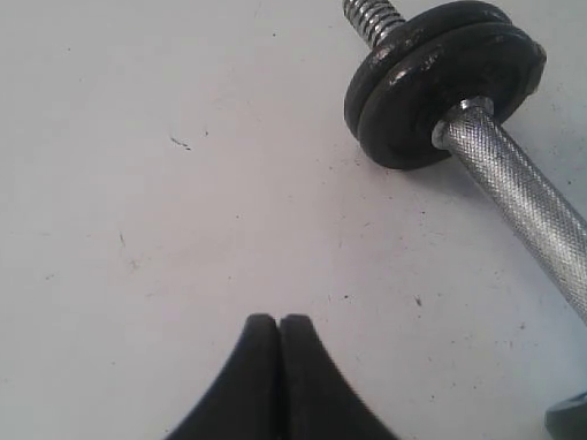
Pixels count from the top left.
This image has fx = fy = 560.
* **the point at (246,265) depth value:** 0.255 m
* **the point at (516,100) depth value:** 0.289 m
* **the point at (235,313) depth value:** 0.239 m
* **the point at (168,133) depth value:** 0.304 m
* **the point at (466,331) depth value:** 0.252 m
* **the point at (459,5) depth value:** 0.257 m
